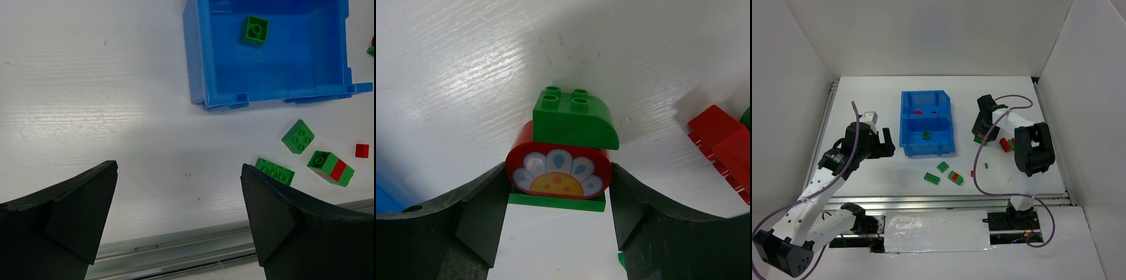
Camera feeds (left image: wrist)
the camera and the single green brick located at (255, 29) less than 30 inches apart? (yes/no) -> Yes
Please estimate how far the square green lego located at (297, 136) lies from the single green brick located at (255, 29). I need it in inches. -> 6.7 inches
depth from camera for the long green lego located at (275, 170)
I need it in inches. -> 13.9 inches
How far away from the viewer does the square green lego located at (297, 136) sit (inches)? -> 13.8 inches
If you measured from the camera, would pixel (322, 176) or pixel (11, 14) be closer? -> Pixel (11, 14)
How far away from the viewer does pixel (169, 32) sit (inches)? -> 12.5 inches
